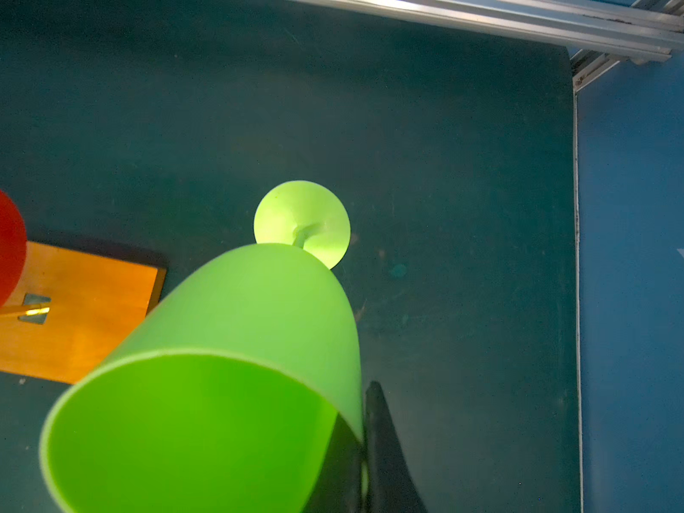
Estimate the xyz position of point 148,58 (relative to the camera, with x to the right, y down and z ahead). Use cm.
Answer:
(-23.4, -22.7, 34.9)

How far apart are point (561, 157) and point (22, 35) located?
683 mm

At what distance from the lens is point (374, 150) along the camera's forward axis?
0.35m

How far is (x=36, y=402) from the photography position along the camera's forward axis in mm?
330

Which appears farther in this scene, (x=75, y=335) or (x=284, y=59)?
(x=284, y=59)

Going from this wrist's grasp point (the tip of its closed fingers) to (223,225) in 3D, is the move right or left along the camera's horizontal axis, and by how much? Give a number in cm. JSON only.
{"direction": "left", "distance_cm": 14.1}

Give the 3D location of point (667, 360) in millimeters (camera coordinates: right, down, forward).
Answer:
(358, 107, 306)

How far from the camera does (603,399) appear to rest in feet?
1.18

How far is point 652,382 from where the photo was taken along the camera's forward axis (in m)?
0.32

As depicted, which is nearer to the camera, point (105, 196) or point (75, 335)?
point (75, 335)

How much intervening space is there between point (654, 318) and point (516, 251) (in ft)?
0.53

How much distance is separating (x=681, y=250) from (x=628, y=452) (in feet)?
0.75

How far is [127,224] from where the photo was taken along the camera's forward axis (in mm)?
341

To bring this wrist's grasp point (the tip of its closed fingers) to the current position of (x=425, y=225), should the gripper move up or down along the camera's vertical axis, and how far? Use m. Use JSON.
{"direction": "up", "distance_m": 0.082}

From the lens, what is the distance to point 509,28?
303mm

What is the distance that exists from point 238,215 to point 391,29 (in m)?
0.30

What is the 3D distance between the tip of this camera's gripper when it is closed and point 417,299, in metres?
0.27

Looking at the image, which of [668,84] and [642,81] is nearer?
[668,84]

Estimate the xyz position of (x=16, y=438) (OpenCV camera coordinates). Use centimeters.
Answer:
(-33.1, 17.2, 32.8)

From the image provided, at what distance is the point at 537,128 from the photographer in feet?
1.20

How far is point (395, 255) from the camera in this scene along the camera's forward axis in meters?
0.35

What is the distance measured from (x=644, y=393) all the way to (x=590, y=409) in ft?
0.20

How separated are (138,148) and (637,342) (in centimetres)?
63.2

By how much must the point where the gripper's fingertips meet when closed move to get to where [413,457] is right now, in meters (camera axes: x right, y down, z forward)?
(0.080, 0.171, 0.245)

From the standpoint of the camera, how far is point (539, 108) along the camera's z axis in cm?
36.6
